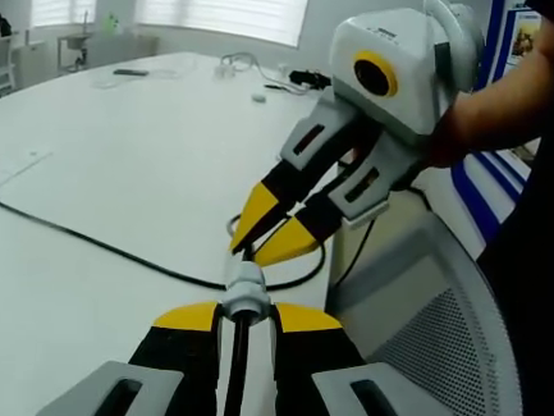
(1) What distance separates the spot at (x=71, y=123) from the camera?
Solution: In camera coordinates, the spot at (x=71, y=123) has a depth of 53.2 centimetres.
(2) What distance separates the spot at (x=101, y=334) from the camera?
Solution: In camera coordinates, the spot at (x=101, y=334) has a depth of 21.9 centimetres.
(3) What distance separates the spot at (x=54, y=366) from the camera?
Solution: In camera coordinates, the spot at (x=54, y=366) has a depth of 16.5 centimetres.
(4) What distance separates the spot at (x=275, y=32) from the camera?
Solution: In camera coordinates, the spot at (x=275, y=32) has a depth of 201.3 centimetres.
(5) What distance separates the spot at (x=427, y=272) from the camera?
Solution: In camera coordinates, the spot at (x=427, y=272) has a depth of 25.8 centimetres.
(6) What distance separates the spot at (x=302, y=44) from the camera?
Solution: In camera coordinates, the spot at (x=302, y=44) has a depth of 198.8 centimetres.
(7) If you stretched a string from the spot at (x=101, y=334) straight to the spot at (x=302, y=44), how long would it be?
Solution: From the spot at (x=101, y=334) to the spot at (x=302, y=44) it is 236.6 centimetres.
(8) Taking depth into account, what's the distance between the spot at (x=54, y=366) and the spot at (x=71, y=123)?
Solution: Measured in 3D, the distance from the spot at (x=54, y=366) to the spot at (x=71, y=123) is 62.0 centimetres.
